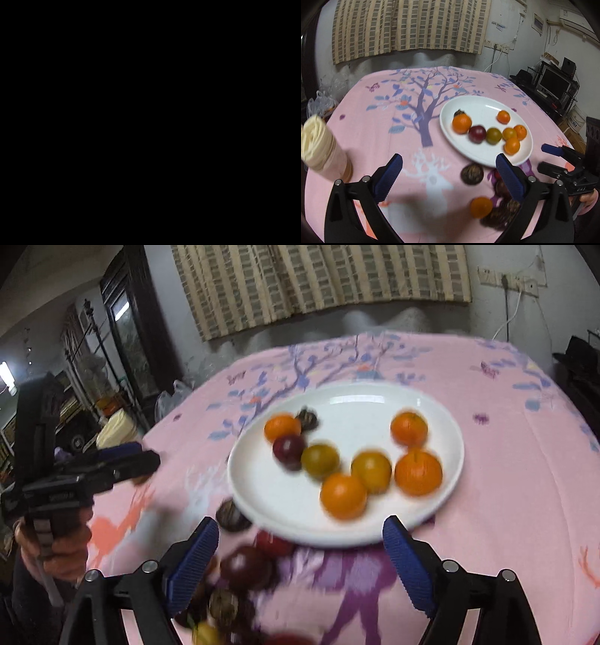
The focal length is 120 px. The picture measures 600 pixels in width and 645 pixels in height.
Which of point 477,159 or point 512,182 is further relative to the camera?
point 477,159

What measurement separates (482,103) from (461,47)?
0.692 m

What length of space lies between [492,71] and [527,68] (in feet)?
1.906

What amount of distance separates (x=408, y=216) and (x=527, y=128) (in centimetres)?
35.6

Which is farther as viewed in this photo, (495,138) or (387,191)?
(495,138)

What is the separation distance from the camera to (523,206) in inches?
1.62

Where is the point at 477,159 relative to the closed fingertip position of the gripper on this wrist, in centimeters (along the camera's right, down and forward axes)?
(5.1, 2.7, 5.8)

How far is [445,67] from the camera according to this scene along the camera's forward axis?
0.601 metres

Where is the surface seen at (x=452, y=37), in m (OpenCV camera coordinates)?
(0.031, -0.754, 0.814)

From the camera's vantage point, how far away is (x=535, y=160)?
23.2 centimetres

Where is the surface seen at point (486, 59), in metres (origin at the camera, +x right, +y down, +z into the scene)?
(0.403, -0.684, 1.048)

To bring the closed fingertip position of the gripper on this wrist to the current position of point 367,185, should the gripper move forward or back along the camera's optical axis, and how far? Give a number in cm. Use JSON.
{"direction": "back", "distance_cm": 7.5}

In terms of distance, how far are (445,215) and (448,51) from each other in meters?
1.128

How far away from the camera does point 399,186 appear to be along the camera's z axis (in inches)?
6.48

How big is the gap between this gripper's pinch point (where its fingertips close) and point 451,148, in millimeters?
111

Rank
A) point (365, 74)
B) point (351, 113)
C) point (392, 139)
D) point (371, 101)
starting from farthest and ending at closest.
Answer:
point (365, 74), point (371, 101), point (351, 113), point (392, 139)

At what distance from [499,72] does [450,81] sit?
38.49 inches

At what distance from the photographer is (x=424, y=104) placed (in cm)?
34.2

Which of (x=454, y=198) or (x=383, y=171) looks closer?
(x=383, y=171)

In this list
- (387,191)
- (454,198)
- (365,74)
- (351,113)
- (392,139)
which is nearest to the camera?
(387,191)

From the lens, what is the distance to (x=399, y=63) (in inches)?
34.51

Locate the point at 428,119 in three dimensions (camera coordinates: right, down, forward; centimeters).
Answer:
(-5.3, -1.1, 29.9)

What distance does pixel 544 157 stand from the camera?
23.8cm

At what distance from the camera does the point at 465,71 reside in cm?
63.2

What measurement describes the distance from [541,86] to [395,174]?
1754 millimetres

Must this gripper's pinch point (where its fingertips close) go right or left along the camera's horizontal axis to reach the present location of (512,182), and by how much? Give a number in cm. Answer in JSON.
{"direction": "right", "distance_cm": 5.0}

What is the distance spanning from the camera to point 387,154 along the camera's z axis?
0.672 ft
